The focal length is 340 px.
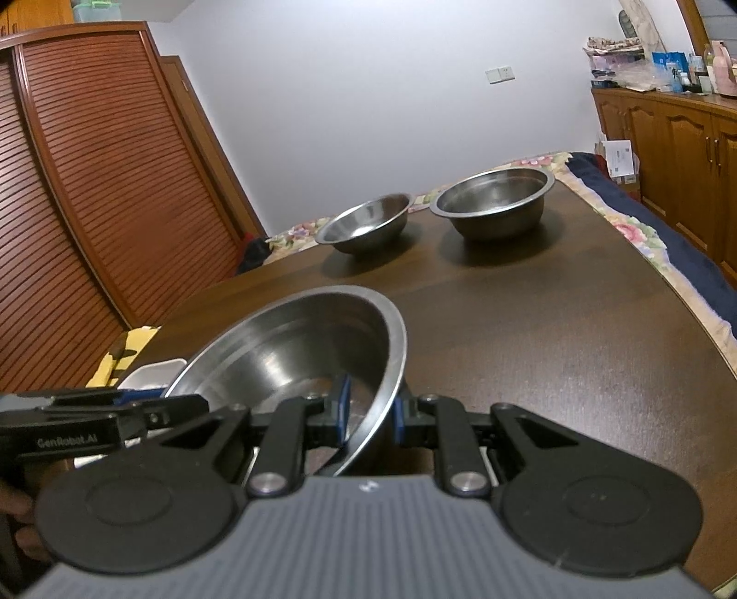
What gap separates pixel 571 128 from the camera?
162.7 centimetres

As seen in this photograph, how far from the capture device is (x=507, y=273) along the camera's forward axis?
25.3 cm

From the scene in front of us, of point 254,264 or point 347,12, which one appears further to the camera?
point 347,12

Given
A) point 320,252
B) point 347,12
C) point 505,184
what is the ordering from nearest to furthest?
point 505,184
point 320,252
point 347,12

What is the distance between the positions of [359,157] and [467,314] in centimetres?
202.3

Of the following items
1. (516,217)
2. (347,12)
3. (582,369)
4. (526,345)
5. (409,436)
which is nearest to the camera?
(409,436)

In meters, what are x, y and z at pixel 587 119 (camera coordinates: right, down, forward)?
(1.331, -1.131, 1.559)

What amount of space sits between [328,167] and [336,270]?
6.281ft

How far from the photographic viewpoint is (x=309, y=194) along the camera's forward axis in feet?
7.33

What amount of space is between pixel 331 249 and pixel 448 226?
0.17 metres

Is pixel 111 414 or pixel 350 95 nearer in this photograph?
pixel 111 414

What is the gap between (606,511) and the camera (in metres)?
0.04

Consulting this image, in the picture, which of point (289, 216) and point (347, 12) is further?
point (289, 216)

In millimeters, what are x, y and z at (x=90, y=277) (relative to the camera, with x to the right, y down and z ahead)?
(-841, -75, 760)

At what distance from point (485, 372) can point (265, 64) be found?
2.35 metres

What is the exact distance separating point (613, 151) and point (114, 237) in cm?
228.0

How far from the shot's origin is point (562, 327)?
0.18 meters

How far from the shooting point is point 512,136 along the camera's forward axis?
69.26 inches

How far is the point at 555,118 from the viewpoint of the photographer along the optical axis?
1.62 meters

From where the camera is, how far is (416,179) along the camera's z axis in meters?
2.04

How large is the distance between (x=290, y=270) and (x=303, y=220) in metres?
2.00

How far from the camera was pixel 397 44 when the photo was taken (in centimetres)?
157.5

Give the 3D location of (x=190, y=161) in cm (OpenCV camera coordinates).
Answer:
(-76.5, -60.1, 121.0)
